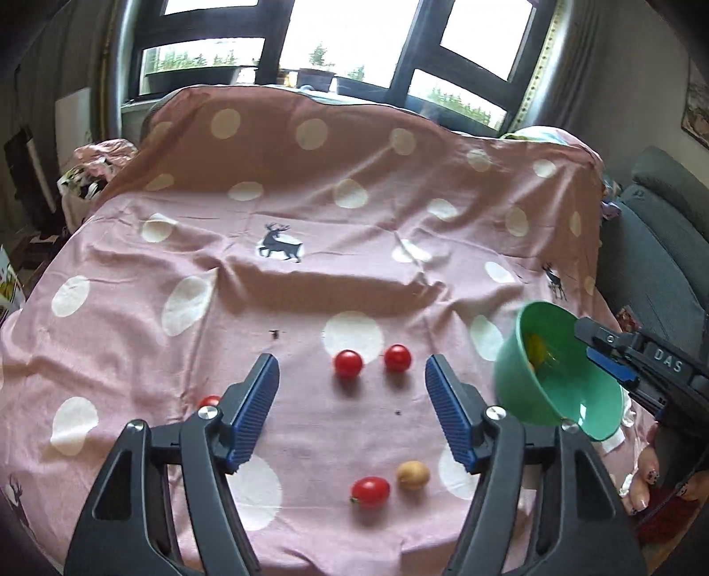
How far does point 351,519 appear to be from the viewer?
15.3 centimetres

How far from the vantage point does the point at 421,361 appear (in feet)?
0.93

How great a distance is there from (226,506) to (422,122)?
0.69 m

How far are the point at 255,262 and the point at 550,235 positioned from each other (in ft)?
2.06

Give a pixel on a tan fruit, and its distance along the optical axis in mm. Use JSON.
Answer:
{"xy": [413, 474], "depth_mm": 172}

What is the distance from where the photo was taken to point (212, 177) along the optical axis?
0.45 m

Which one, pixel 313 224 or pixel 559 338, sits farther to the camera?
pixel 313 224

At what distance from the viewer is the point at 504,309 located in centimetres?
38.7

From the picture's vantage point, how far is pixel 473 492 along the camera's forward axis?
0.17 metres

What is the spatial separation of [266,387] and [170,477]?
0.422 feet

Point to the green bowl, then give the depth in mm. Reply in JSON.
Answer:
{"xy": [509, 368], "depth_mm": 242}

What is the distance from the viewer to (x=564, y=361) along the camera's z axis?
0.31m

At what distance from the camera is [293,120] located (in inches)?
18.34

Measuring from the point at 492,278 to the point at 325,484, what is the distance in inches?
16.39

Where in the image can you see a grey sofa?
[656,247]

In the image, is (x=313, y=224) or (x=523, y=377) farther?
(x=313, y=224)

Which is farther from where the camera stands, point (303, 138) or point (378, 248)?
point (303, 138)

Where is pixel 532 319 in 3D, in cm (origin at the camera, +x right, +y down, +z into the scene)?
(23.5, 3.9, 30.6)

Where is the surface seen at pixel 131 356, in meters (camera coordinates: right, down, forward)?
(-0.221, 0.066, 0.195)

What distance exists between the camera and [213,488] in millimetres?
43
